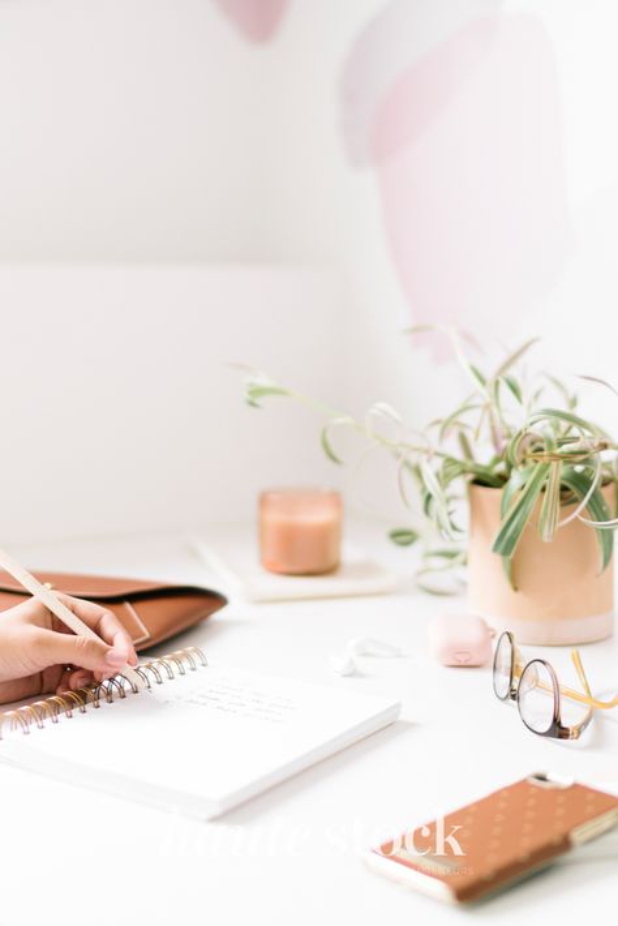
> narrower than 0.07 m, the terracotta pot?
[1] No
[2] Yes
1
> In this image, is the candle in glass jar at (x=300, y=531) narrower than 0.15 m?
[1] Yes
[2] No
1
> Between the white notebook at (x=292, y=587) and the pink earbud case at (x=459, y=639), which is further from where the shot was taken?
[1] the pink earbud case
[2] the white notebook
2
